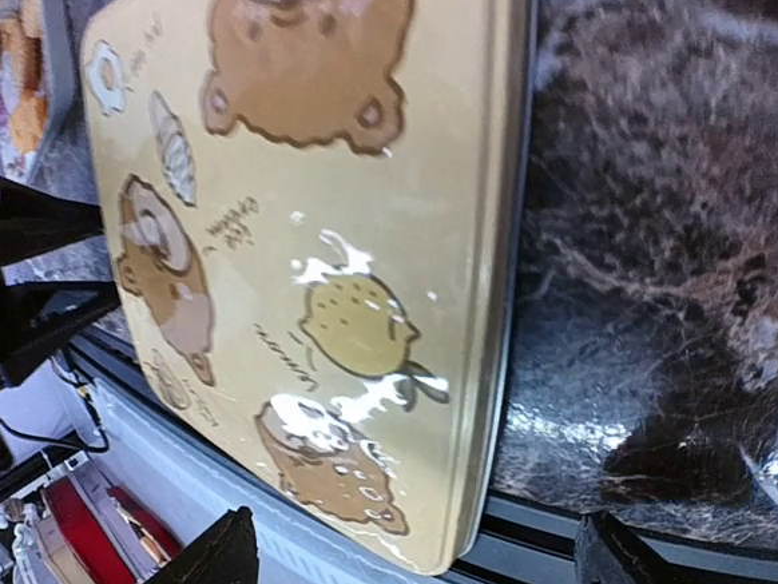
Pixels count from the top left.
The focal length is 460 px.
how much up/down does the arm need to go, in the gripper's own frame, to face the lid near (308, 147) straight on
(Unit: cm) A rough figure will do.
Up by 8 cm
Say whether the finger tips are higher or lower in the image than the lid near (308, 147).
Lower
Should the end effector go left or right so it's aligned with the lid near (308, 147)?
Left
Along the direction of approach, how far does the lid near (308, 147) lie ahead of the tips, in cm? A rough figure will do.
3 cm
